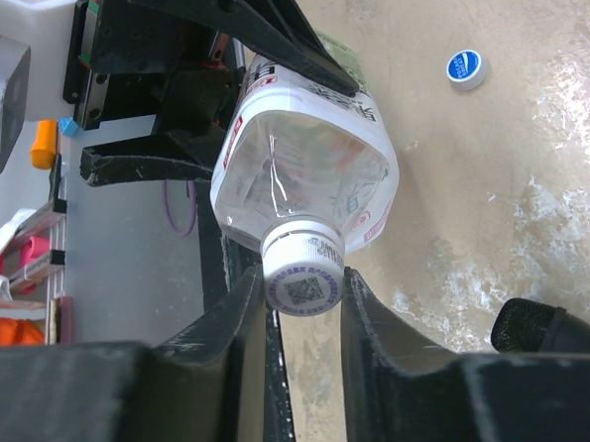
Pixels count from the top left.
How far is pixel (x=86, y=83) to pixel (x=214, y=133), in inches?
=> 3.5 inches.
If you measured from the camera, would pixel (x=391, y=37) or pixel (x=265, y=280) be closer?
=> Pixel (x=265, y=280).
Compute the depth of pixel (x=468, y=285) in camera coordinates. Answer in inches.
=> 12.0 inches.
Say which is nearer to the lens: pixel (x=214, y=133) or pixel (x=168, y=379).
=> Pixel (x=168, y=379).
